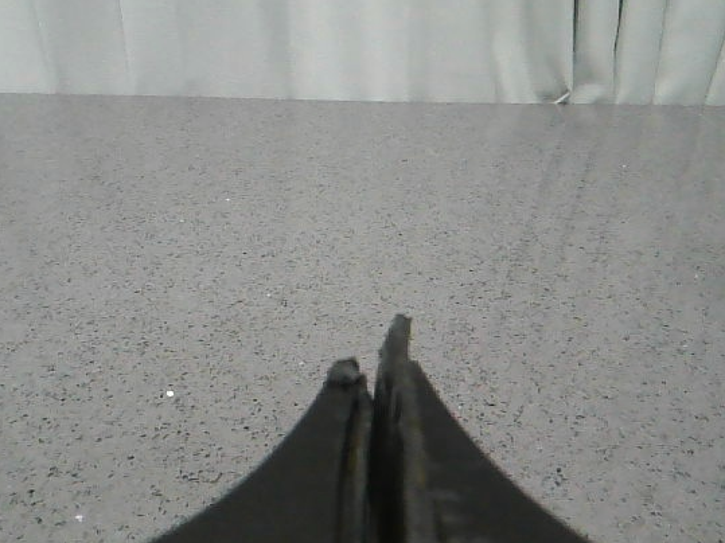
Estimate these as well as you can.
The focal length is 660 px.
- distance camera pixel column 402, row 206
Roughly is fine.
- About 56 centimeters
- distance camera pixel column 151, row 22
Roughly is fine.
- About 74 centimeters
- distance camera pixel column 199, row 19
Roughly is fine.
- About 74 centimeters
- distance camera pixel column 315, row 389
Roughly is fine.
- About 36 centimeters
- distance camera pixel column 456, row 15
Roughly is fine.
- About 75 centimeters
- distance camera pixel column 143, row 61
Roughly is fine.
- About 77 centimeters
